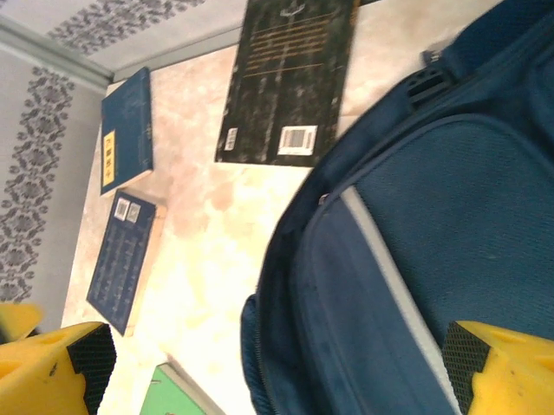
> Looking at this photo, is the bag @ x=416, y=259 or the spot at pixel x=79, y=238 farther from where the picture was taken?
My answer is the spot at pixel x=79, y=238.
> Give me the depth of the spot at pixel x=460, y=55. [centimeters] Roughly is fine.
Depth: 23 centimeters.
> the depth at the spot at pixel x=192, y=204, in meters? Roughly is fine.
Depth: 0.44 meters.
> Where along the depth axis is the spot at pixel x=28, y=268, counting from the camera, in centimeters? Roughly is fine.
Roughly 60 centimeters.
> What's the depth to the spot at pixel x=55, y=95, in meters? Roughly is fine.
It's roughly 0.62 meters from the lens.
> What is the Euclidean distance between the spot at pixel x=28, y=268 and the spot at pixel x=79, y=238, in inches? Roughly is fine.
It comes to 4 inches.
